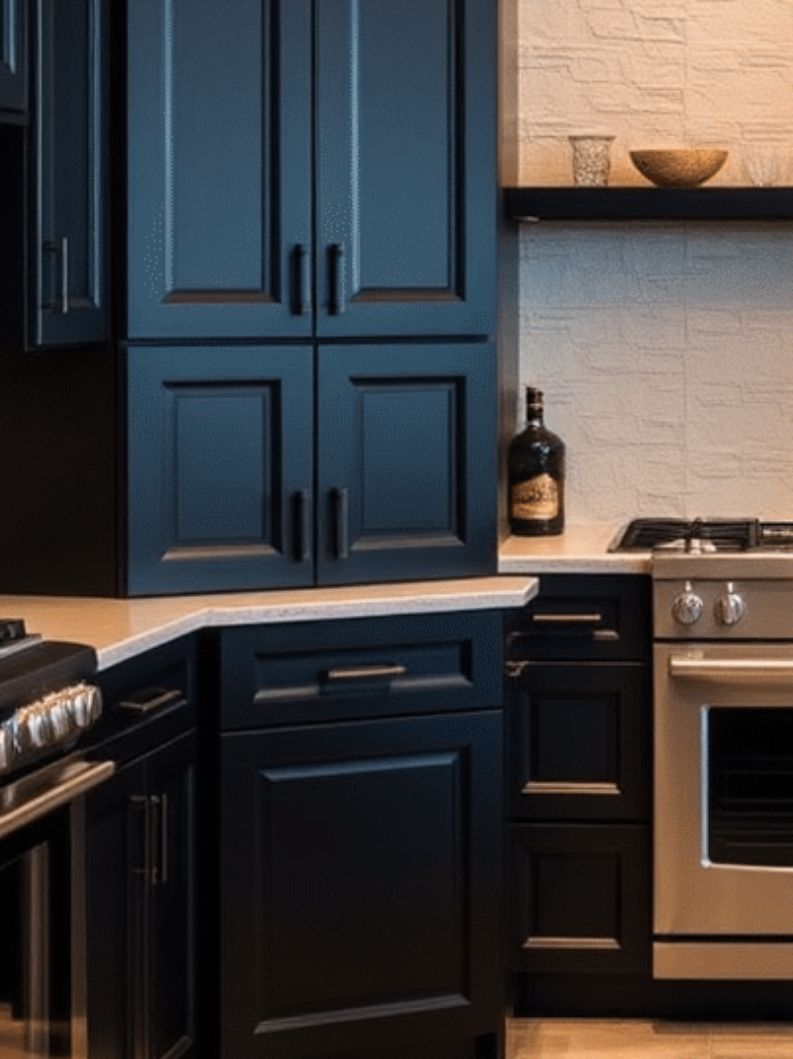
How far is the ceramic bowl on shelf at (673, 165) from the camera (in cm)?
539.8
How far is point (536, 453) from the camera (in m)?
5.504
